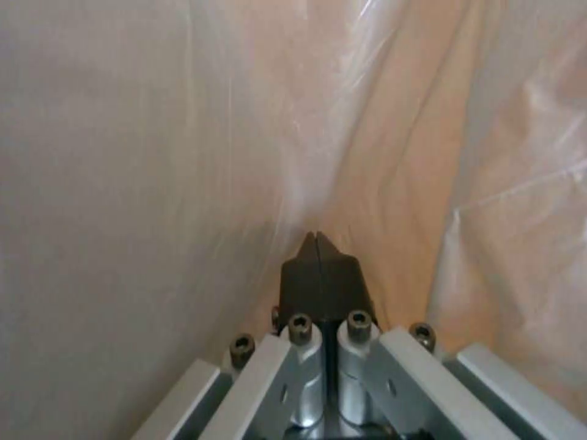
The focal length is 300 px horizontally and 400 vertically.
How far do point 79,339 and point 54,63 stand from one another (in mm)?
119

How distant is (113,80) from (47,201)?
63 millimetres

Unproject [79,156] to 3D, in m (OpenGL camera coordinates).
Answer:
(-0.125, 0.028, -0.171)

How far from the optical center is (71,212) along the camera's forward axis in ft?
0.557

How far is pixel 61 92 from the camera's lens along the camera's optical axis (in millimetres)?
167

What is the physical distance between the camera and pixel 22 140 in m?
0.159

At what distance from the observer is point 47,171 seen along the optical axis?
0.540 feet

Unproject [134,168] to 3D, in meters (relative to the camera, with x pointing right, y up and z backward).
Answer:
(-0.096, 0.024, -0.179)

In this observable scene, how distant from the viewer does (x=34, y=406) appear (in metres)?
0.163

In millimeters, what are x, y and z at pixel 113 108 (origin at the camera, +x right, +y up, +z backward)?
(-108, 51, -177)

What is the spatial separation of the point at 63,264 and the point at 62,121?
61 mm

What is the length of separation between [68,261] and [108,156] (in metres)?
0.051

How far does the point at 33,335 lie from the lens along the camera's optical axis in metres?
0.162

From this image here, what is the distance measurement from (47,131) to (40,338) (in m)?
0.087

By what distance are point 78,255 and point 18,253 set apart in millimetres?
27

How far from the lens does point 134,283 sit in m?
0.179

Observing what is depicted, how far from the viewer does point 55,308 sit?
167mm

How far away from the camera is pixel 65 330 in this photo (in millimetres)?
169
